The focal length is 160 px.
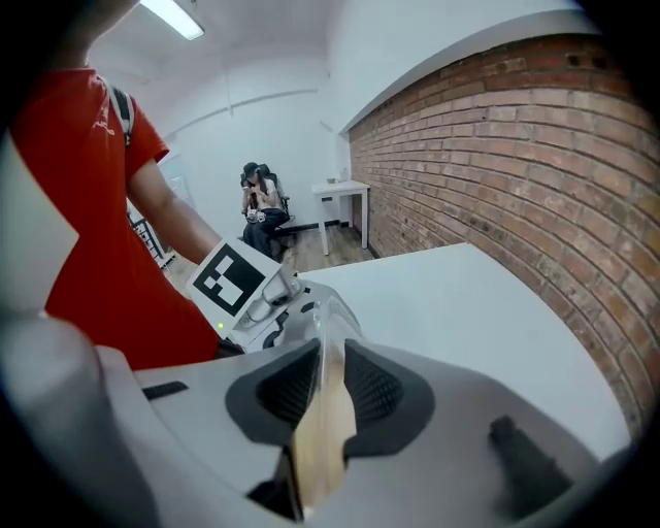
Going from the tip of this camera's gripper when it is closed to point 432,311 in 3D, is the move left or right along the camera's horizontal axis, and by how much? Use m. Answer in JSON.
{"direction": "right", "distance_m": 0.194}

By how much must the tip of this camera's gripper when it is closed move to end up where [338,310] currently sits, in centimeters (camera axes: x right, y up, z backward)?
(1.5, -0.4, -8.2)

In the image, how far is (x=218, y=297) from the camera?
126 millimetres

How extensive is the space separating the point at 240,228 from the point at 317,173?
1573mm

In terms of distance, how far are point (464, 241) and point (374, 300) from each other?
1.942 ft

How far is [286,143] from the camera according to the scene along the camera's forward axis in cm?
186.9

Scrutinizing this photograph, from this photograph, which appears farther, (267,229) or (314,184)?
(314,184)

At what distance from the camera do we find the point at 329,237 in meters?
2.314

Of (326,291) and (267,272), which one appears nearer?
(267,272)

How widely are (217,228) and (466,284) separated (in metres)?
3.217

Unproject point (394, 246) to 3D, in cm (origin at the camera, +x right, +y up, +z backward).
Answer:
(52.1, 15.0, -126.1)

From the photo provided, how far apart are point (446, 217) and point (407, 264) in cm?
51.1

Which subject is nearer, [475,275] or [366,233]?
[475,275]

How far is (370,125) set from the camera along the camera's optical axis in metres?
1.157

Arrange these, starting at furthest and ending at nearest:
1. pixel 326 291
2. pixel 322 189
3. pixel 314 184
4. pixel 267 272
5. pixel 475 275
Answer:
1. pixel 314 184
2. pixel 322 189
3. pixel 475 275
4. pixel 326 291
5. pixel 267 272

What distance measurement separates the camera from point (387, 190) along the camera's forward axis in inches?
47.22

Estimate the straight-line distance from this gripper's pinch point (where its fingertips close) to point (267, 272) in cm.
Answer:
8.2

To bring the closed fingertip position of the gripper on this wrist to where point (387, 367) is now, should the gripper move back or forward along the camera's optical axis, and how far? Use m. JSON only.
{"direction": "back", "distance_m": 0.040}

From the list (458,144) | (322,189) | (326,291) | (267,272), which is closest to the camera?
(267,272)

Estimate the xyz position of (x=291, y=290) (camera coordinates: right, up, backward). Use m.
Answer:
(-0.044, -0.027, -0.162)

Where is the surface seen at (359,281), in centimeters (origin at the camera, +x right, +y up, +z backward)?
(6.0, -3.7, -34.5)

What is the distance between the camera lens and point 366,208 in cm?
170.6

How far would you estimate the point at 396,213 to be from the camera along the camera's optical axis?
113.7 centimetres

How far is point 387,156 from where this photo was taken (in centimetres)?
105.7

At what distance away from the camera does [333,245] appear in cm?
210.0

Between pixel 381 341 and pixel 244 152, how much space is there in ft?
9.068

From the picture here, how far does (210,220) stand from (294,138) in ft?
6.351
